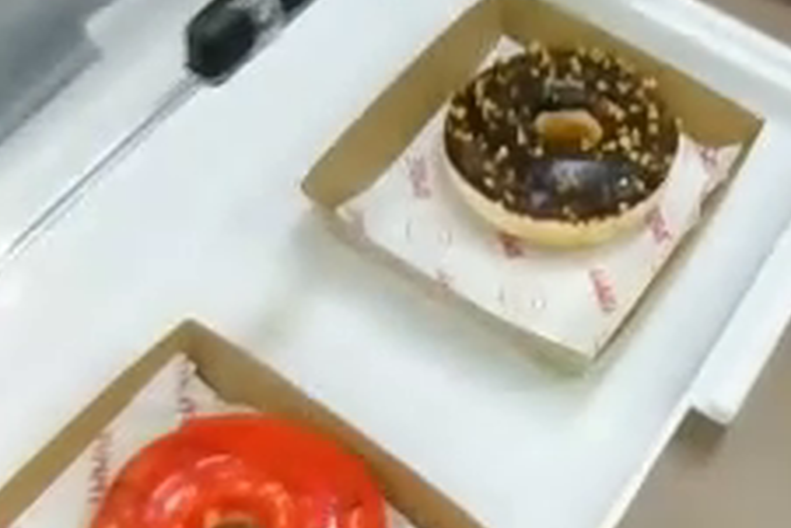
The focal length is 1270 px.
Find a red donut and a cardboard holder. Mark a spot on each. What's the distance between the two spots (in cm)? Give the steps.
Red donut: at (271, 480), depth ≈ 38.9 cm
Cardboard holder: at (512, 15), depth ≈ 54.4 cm
Gap across the image ≈ 18.5 cm
Depth gap = 54.4 − 38.9 = 15.5 cm
Straight-line distance = √(gap across the image² + depth gap²) = √(18.5² + 15.5²) = 24.1 cm
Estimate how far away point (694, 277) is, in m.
0.493
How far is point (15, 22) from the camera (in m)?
0.296
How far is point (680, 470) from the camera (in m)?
0.448
